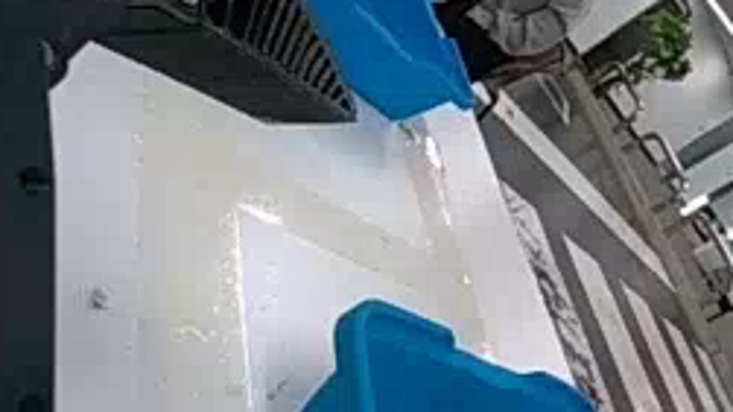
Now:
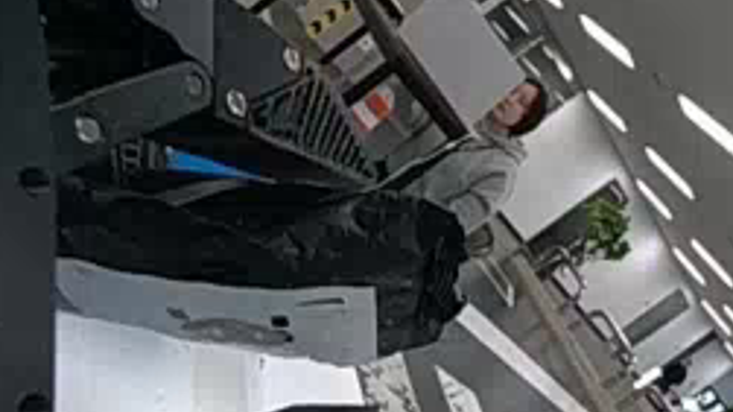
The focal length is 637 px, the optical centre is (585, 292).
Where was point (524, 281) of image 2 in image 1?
[579, 98]
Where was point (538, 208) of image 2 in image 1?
[599, 20]
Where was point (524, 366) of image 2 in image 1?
[577, 184]
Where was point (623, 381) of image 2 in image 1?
[671, 207]
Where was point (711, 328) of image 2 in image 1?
out of view
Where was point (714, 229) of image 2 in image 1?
out of view
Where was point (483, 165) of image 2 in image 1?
out of view
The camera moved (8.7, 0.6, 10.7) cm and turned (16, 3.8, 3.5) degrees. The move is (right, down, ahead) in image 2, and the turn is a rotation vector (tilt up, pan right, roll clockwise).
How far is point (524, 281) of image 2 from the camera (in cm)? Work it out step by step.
Same point in image 1: (579, 98)
Lens distortion: small
Corrected for the turn = (579, 98) rotated by (-16, -3.8, -3.5) degrees = (532, 283)
Disparity in x = 532 − 524 = 8 px, too small to triangulate
Estimated depth ≈ 737.9 cm
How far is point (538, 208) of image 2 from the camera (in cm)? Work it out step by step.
Same point in image 1: (599, 20)
Lens distortion: small
Corrected for the turn = (599, 20) rotated by (-16, -3.8, -3.5) degrees = (547, 213)
Disparity in x = 547 − 538 = 9 px, too small to triangulate
Estimated depth ≈ 730.0 cm
